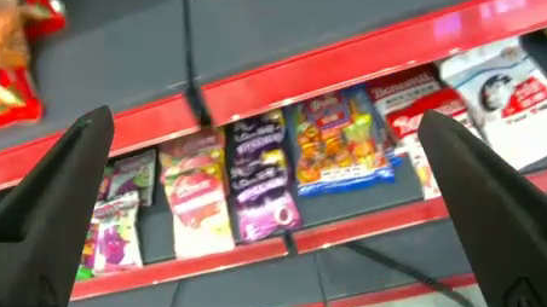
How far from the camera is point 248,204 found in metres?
0.72

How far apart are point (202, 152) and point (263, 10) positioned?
45.8 centimetres

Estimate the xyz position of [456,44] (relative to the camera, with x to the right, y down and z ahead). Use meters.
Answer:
(0.151, -0.091, 0.340)

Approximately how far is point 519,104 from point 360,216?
31.2 centimetres

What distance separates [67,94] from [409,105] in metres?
0.56

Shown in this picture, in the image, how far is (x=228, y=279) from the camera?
1.08m

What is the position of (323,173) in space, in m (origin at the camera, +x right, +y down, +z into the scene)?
(0.085, 0.035, 0.698)

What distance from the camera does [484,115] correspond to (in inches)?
26.70

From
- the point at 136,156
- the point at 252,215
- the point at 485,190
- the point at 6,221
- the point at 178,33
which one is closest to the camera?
the point at 6,221

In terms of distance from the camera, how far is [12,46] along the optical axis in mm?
417

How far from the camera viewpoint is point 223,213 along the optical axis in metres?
0.72

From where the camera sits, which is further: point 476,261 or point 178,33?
point 178,33

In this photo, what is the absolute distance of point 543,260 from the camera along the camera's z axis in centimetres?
8.1

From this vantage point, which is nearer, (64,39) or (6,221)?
(6,221)

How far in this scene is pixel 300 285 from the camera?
1.03m

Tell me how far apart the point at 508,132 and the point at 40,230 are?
725 millimetres

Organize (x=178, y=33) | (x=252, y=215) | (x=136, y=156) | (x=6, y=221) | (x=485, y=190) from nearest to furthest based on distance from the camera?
(x=6, y=221)
(x=485, y=190)
(x=178, y=33)
(x=252, y=215)
(x=136, y=156)

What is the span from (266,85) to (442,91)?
47.3 centimetres

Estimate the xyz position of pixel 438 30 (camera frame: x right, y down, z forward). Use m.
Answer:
(0.133, -0.100, 0.333)

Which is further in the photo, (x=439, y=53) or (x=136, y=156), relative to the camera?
(x=136, y=156)

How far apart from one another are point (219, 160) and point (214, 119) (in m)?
0.41

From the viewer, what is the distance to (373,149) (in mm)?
702

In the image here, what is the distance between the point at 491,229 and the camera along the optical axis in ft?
0.32
